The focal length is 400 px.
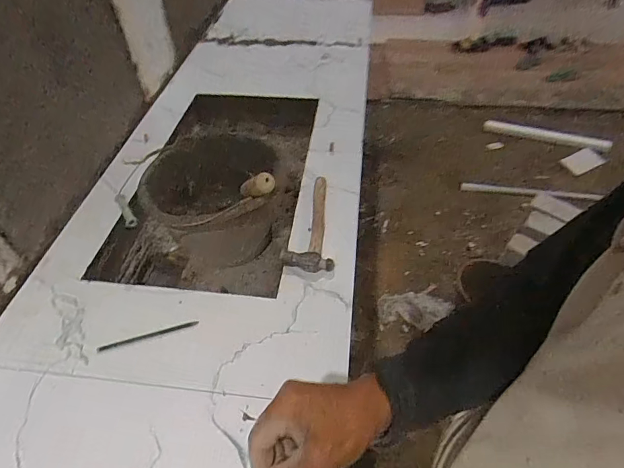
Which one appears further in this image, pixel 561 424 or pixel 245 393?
pixel 245 393

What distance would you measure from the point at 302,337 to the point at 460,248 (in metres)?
1.335

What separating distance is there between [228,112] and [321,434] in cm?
108.3

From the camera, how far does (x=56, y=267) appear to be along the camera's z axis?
2.473 feet

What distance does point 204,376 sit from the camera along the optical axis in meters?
0.606

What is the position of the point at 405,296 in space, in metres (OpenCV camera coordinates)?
(0.369, 0.247, 1.582)

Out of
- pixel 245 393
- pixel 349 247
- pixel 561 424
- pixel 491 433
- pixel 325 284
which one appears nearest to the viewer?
pixel 561 424

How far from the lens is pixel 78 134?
902 mm

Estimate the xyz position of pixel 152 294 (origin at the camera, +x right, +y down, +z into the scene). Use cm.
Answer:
(-28.4, 10.9, 71.3)

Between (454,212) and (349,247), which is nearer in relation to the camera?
(349,247)

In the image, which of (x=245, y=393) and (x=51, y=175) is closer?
(x=245, y=393)

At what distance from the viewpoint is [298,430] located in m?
0.327

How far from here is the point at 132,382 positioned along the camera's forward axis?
60.3cm

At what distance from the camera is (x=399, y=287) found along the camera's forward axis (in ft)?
5.572

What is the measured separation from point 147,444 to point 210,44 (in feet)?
4.235

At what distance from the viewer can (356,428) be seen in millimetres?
323

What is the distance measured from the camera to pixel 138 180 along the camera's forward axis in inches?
30.95

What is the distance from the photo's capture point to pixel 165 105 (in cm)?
113.8

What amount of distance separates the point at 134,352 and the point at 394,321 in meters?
1.066

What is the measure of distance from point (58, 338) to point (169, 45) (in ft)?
3.234

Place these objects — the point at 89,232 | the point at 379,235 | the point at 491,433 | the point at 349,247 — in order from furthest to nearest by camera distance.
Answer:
the point at 379,235
the point at 349,247
the point at 89,232
the point at 491,433

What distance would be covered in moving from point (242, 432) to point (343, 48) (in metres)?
1.224

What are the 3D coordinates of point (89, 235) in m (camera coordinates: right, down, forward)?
(-0.445, 0.003, 0.796)
